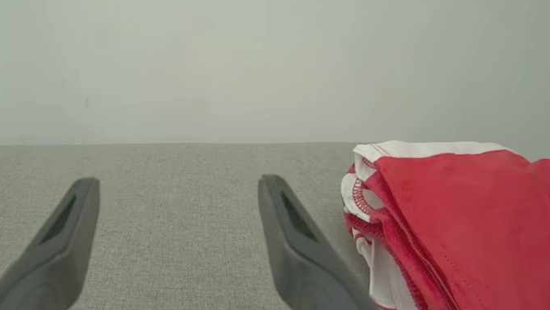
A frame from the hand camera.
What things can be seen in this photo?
A folded red and white cloth, a grey textured surface, a pale plain wall and two grey gripper fingers are in view.
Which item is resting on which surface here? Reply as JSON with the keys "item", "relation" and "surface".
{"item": "folded red and white cloth", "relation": "on", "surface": "grey textured surface"}
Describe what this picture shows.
Two grey gripper fingers reach over a grey surface in front of a pale wall, with a folded red and white cloth lying on the right.
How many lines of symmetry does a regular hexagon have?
A regular hexagon has six lines of symmetry.
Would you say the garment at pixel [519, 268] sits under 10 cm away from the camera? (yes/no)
no
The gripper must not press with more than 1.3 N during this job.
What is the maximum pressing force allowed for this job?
1.3 N
